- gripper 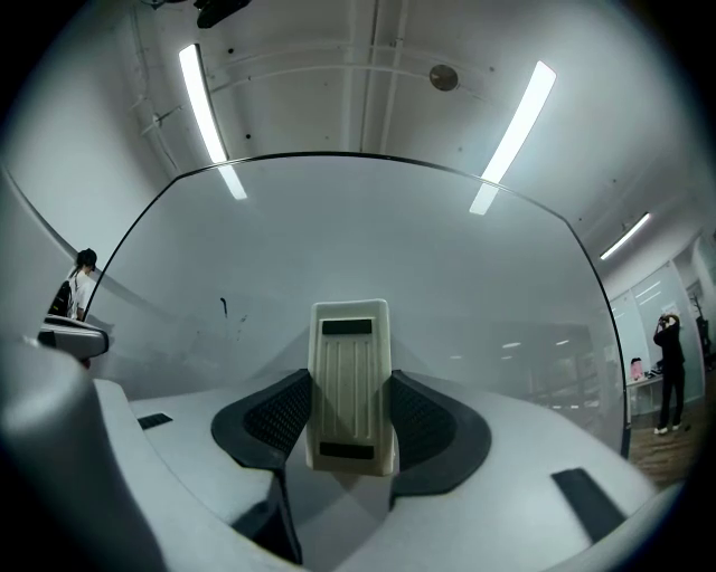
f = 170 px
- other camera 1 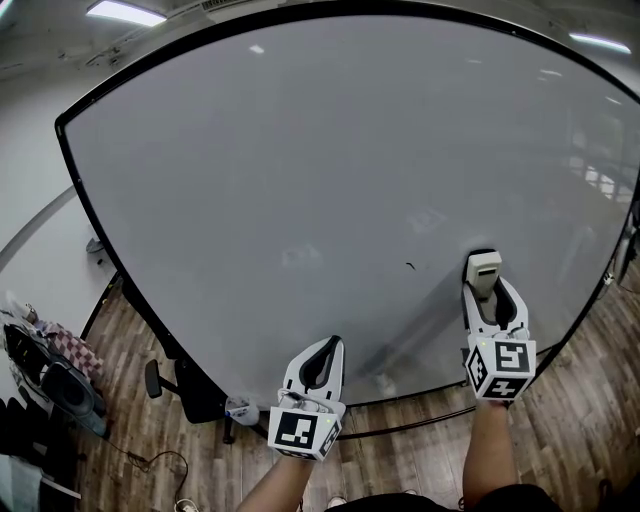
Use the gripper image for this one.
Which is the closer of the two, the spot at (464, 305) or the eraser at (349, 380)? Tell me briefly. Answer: That would be the eraser at (349, 380).
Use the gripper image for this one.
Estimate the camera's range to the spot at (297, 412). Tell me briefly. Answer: It's roughly 77 mm from the lens.
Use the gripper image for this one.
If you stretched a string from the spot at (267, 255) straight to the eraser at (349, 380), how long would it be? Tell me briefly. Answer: Roughly 153 mm.
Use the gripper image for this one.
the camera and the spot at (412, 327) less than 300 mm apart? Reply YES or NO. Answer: YES
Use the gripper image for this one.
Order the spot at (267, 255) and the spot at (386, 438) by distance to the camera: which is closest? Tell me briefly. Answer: I'd say the spot at (386, 438).
